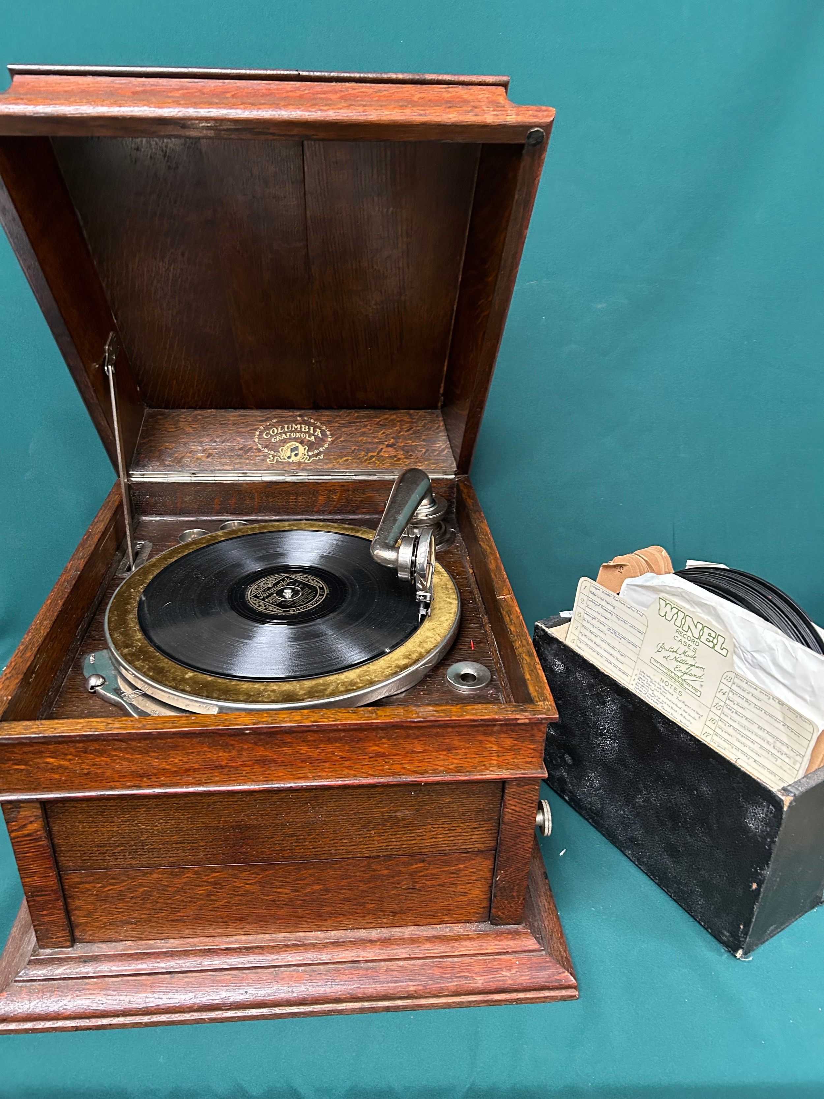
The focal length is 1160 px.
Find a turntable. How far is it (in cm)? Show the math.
Position in the image: (284, 614)
Edge pixels: (83, 664), (449, 578)
Apparent span = sqrt((449 - 83)^2 + (664 - 578)^2) = 376 px
Physical span ≈ 32.7 cm
Distance from the camera = focal length * physical span / apparent span = 1160 * 32.7 / 376 = 100.9 cm
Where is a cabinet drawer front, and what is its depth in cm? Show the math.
Position in the image: (275, 825)
Edge pixels: (54, 835), (499, 815)
Apparent span = sqrt((499 - 54)^2 + (835 - 815)^2) = 445 px
Physical span ≈ 34.5 cm
Distance from the camera = focal length * physical span / apparent span = 1160 * 34.5 / 445 = 89.9 cm
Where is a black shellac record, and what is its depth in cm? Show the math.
Position in the image: (278, 607)
Edge pixels: (137, 611), (414, 602)
Apparent span = sqrt((414 - 137)^2 + (611 - 602)^2) = 277 px
Physical span ≈ 24.8 cm
Distance from the camera = focal length * physical span / apparent span = 1160 * 24.8 / 277 = 103.9 cm
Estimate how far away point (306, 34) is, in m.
1.132
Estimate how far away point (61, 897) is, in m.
0.909
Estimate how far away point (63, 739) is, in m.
0.841
